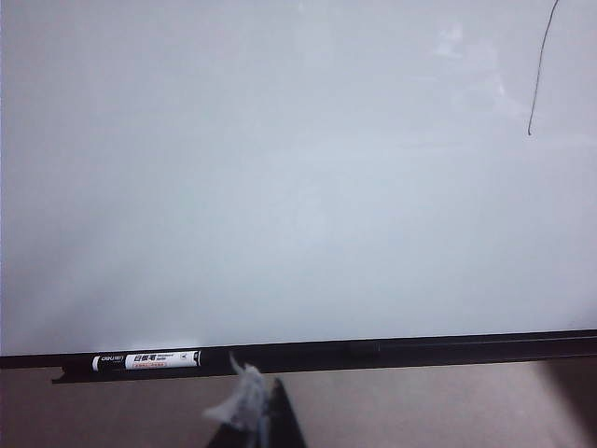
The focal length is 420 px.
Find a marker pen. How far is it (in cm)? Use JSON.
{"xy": [159, 359], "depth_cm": 44.3}
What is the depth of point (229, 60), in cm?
33.4
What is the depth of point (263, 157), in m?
0.369
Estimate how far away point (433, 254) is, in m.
0.417
